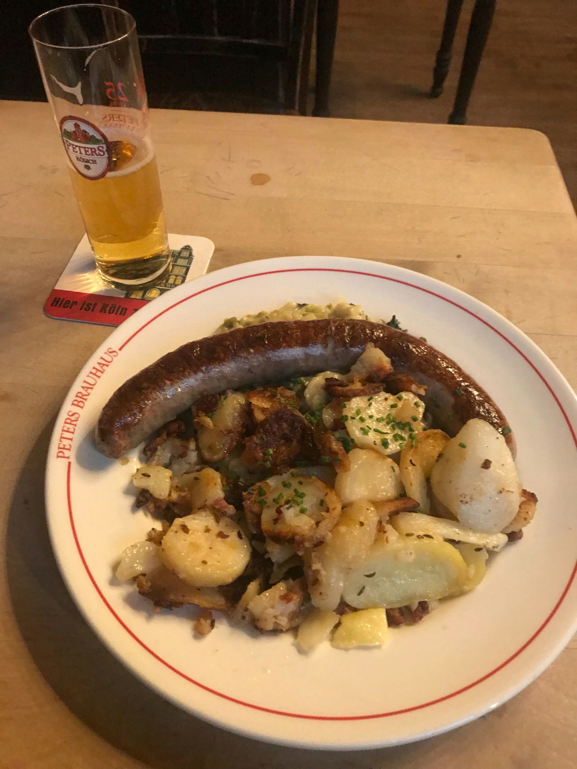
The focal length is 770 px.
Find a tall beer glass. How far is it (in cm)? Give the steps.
Pixel: (105, 136)
Edges: (75, 7), (140, 284)
Size in pixels = √((140 − 75)² + (284 − 7)²) = 285 px
Actual size ≈ 15.8 cm
Depth = focal length × actual size ÷ size in pixels = 770 × 15.8 ÷ 285 = 42.7 cm
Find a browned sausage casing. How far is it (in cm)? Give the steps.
Pixel: (278, 365)
Edges: (115, 393), (456, 365)
Size in pixels = √((456 − 115)² + (393 − 365)²) = 342 px
Actual size ≈ 17.4 cm
Depth = focal length × actual size ÷ size in pixels = 770 × 17.4 ÷ 342 = 39.2 cm
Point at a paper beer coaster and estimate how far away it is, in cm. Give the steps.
Pixel: (116, 302)
Edges: (44, 308), (211, 254)
Size in pixels = √((211 − 44)² + (308 − 254)²) = 176 px
Actual size ≈ 11.1 cm
Depth = focal length × actual size ÷ size in pixels = 770 × 11.1 ÷ 176 = 48.6 cm
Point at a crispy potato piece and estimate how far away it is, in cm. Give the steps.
Pixel: (405, 572)
Edges: (344, 586), (462, 560)
Size in pixels = √((462 − 344)² + (586 − 560)²) = 121 px
Actual size ≈ 5.2 cm
Depth = focal length × actual size ÷ size in pixels = 770 × 5.2 ÷ 121 = 33.1 cm
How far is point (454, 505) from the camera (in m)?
0.348
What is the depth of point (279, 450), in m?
0.368
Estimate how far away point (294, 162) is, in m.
0.585
